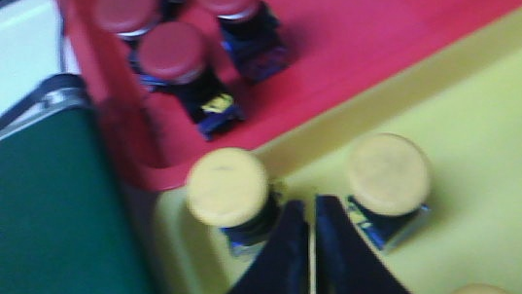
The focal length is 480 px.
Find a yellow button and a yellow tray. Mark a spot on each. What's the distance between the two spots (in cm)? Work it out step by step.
Yellow button: pixel (227, 188), depth ≈ 21.7 cm
Yellow tray: pixel (512, 111), depth ≈ 30.2 cm
Difference across the image ≈ 16.8 cm
Depth difference = 30.2 − 21.7 = 8.5 cm
Straight-line distance = √(difference across the image² + depth difference²) = √(16.8² + 8.5²) = 18.8 cm
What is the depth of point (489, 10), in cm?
30.5
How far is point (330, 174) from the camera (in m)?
0.295
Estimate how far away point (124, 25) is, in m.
0.275
